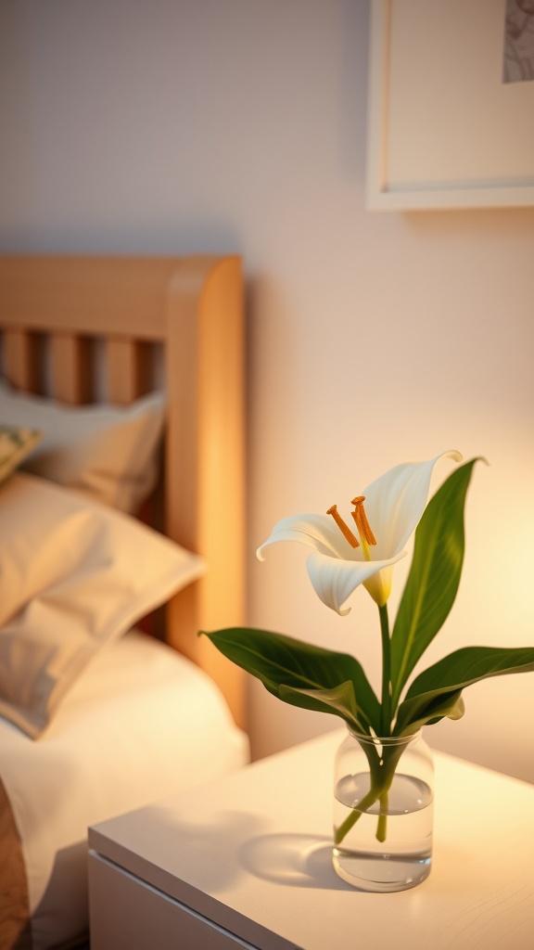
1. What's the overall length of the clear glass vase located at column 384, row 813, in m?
about 0.116 meters
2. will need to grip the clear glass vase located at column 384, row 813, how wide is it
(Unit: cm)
about 7.4 centimeters
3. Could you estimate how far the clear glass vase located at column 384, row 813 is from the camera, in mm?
about 1195 millimeters
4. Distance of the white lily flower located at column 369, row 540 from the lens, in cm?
about 116.3 centimeters
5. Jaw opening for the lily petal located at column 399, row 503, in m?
about 0.046 meters
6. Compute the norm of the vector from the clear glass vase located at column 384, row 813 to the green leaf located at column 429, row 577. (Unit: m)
about 0.192 meters
